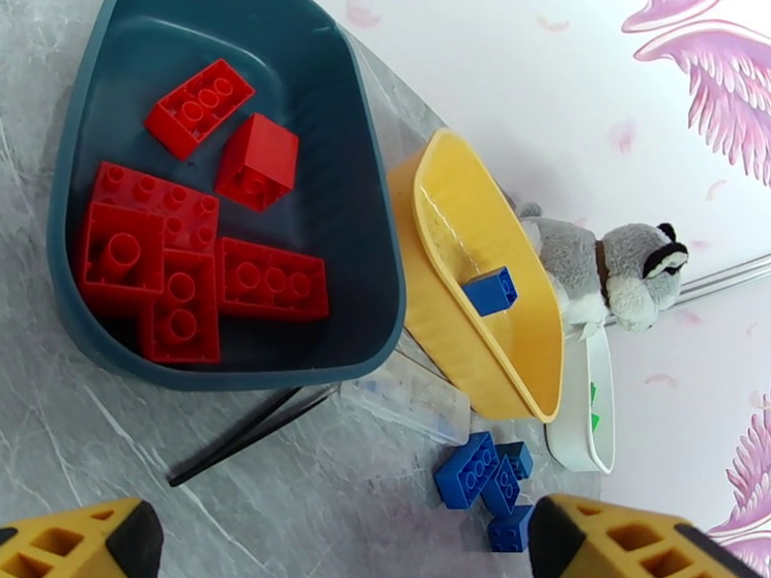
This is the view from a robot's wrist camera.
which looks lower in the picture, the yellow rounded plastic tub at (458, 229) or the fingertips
the fingertips
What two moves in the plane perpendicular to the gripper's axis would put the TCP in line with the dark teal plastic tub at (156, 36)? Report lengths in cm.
left 12.0 cm / up 14.1 cm
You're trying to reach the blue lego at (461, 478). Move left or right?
right
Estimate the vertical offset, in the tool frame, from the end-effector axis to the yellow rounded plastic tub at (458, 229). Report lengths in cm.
down 3.0 cm
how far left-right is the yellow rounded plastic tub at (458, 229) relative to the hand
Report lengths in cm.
right 10.4 cm
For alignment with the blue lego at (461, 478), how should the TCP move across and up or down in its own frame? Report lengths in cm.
right 8.1 cm / down 15.6 cm
